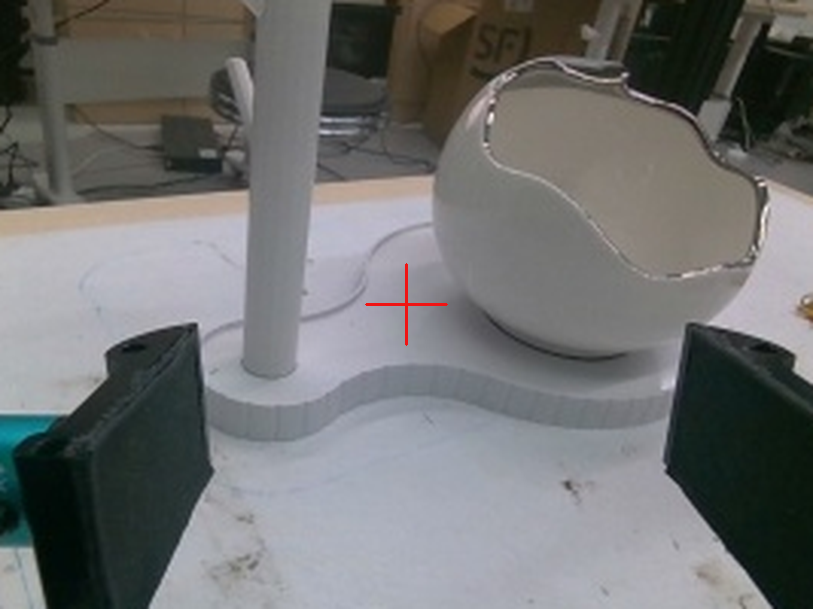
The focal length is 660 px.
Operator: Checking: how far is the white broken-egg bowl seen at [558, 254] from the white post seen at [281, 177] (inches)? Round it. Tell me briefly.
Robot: ~4 inches
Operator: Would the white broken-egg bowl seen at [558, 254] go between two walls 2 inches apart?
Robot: no
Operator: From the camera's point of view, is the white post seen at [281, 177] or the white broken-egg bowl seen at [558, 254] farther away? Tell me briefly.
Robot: The white broken-egg bowl, I'd say.
